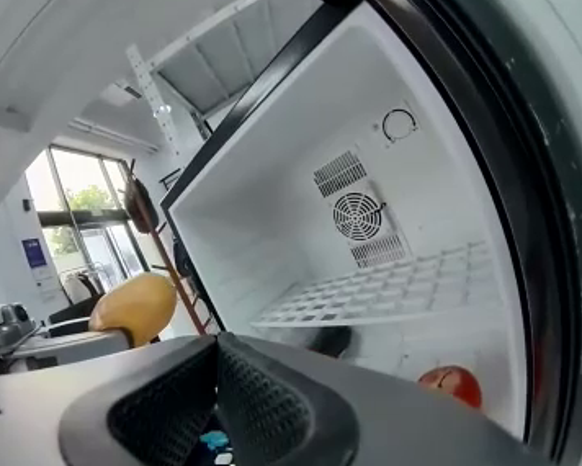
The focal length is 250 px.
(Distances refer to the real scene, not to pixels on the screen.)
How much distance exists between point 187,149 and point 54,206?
4.269 m

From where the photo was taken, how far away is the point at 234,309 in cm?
40.2

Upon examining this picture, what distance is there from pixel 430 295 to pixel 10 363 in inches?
15.10

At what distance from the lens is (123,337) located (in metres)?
0.157

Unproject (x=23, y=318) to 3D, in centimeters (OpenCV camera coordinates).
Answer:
(-24.5, 9.2, 14.3)

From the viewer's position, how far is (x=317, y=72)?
0.584 ft

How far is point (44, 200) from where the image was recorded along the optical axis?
9.066ft

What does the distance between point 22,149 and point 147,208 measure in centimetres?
171.7

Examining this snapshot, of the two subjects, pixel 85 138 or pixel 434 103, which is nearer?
pixel 434 103

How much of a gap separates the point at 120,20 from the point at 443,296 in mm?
2151

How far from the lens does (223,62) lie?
0.920 m

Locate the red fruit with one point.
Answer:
(450, 385)

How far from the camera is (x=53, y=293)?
7.759 ft

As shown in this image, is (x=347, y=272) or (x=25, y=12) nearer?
(x=347, y=272)

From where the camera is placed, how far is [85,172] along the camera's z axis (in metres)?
3.960

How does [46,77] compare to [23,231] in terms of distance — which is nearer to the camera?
[46,77]

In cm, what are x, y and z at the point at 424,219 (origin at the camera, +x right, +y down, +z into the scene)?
(19.3, -1.6, 35.7)

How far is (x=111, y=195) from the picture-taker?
460.1 cm
